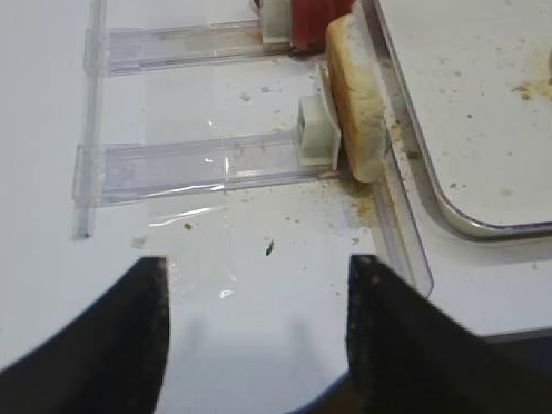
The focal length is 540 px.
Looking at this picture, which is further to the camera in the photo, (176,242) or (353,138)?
(176,242)

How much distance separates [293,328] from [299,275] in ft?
0.094

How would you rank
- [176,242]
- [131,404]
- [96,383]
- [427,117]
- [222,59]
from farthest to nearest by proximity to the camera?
[222,59] > [427,117] > [176,242] > [131,404] > [96,383]

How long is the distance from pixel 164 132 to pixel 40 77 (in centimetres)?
10.0

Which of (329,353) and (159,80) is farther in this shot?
(159,80)

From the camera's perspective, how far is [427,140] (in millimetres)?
334

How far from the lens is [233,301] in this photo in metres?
0.287

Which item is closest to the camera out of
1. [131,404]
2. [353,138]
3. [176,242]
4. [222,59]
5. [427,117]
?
[131,404]

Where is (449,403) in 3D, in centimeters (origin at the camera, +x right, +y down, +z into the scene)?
(2.0, 2.3, 6.7)

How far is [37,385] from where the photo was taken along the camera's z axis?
7.0 centimetres

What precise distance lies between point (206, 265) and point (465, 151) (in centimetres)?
16.7

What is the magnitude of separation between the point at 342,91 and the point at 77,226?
165 mm

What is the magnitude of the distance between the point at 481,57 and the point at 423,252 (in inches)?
6.00

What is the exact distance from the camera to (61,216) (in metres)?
0.309

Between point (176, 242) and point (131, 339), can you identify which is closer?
point (131, 339)

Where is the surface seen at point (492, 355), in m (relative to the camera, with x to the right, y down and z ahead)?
(0.030, 0.021, 0.080)

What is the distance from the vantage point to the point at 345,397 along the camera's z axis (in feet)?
0.879

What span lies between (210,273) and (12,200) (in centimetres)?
12.6

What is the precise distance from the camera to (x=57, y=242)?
0.990 feet

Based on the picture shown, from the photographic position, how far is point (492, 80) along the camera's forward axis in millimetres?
357

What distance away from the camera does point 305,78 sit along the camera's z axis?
362 mm

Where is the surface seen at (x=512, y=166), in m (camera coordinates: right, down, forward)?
(0.138, -0.024, 0.325)

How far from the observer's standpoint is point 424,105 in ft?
1.138
